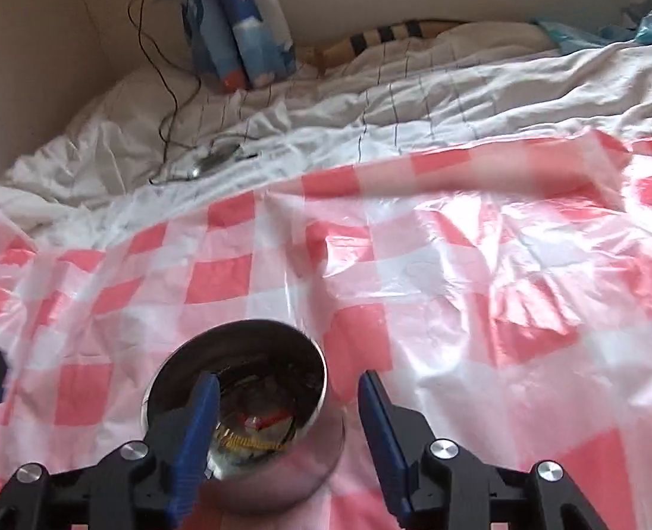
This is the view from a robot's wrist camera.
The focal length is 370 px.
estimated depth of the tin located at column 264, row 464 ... 12.9 centimetres
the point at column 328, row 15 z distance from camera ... 80.9 centimetres
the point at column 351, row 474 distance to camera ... 15.9 centimetres
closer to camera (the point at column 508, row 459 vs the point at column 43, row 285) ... The point at column 508, row 459
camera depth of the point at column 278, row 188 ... 39.0 centimetres
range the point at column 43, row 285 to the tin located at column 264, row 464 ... 39.6 centimetres
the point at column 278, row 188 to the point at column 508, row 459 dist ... 33.6 centimetres
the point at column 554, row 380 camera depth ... 15.3 centimetres
